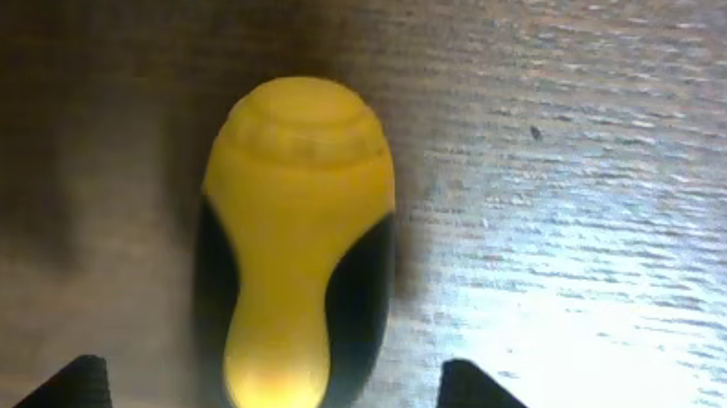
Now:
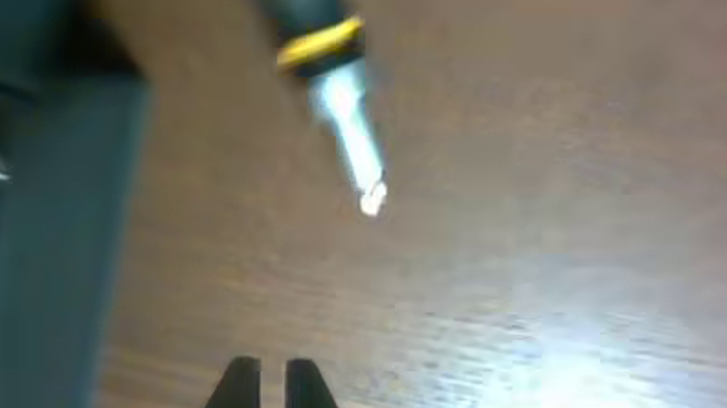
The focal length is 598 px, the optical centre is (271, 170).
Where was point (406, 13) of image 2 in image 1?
out of view
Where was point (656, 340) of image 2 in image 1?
out of view
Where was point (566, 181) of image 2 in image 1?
out of view
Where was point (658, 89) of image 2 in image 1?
out of view
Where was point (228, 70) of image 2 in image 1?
out of view
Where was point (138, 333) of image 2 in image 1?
out of view
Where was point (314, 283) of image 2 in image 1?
hidden
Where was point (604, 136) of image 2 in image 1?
out of view
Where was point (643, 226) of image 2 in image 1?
out of view
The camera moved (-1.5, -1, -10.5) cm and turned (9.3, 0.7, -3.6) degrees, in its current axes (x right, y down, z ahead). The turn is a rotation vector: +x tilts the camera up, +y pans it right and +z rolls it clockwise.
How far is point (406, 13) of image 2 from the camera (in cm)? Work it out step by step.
Match in image 1: out of view, so can't triangulate
Depth ≈ 18.8 cm
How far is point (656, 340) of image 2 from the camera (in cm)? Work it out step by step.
Match in image 1: out of view, so can't triangulate
Depth ≈ 19.9 cm
